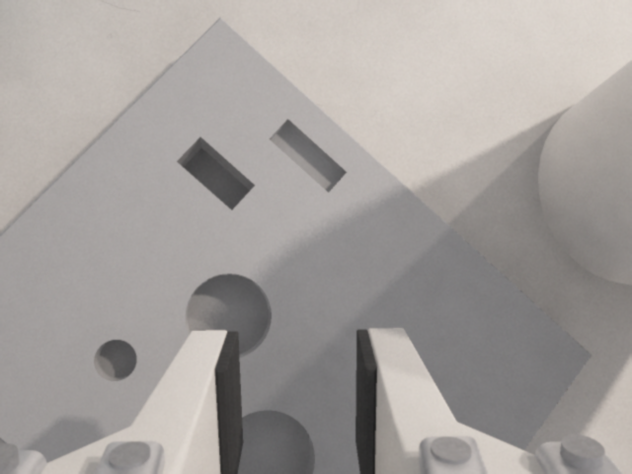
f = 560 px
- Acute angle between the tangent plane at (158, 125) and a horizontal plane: 0 deg
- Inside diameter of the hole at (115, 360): 0.9 cm
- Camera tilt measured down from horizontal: 79 deg
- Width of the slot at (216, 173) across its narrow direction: 0.9 cm
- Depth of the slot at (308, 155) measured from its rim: 0.4 cm
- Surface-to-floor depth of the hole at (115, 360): 0.6 cm
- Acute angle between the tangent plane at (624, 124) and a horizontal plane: 83 deg
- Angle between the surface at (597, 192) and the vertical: 7 deg
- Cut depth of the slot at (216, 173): 1.1 cm
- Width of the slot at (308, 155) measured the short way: 0.7 cm
